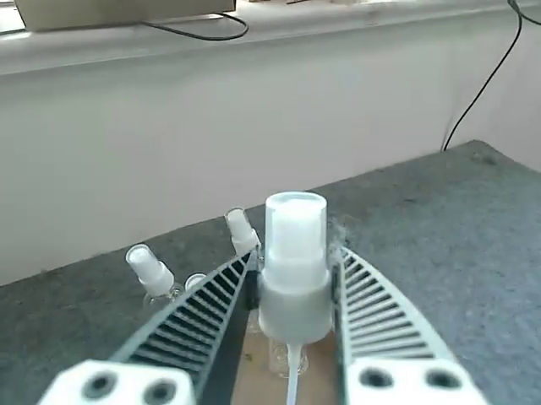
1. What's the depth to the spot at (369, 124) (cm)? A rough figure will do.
58 cm
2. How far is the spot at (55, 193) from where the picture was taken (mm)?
424 mm
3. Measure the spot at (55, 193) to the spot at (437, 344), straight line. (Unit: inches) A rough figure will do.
17 in
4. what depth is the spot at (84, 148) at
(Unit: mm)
414 mm
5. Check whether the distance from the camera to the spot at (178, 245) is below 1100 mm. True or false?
true
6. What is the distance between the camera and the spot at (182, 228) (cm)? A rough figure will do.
52 cm
